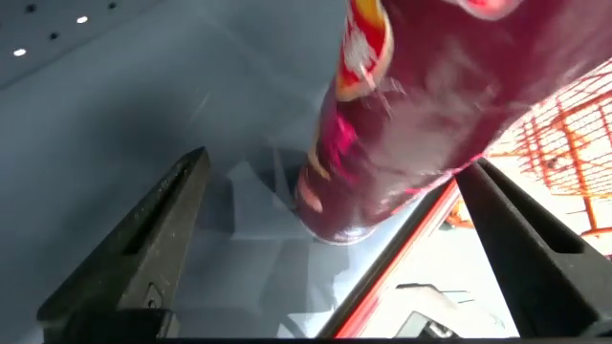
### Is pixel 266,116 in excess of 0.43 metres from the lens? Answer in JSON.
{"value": false}

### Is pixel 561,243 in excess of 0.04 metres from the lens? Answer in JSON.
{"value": true}

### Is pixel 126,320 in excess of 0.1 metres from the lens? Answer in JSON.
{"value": false}

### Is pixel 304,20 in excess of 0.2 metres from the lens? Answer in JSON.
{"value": true}

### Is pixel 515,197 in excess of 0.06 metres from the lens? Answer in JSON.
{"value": true}

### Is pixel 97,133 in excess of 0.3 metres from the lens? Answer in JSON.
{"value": false}

